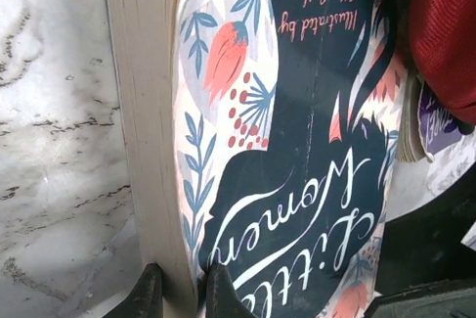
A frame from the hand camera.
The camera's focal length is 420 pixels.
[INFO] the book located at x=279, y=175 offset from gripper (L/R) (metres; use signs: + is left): -0.03
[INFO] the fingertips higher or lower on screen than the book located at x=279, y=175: lower
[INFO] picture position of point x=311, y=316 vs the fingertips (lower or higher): lower
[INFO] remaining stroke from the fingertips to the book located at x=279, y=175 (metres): 0.02
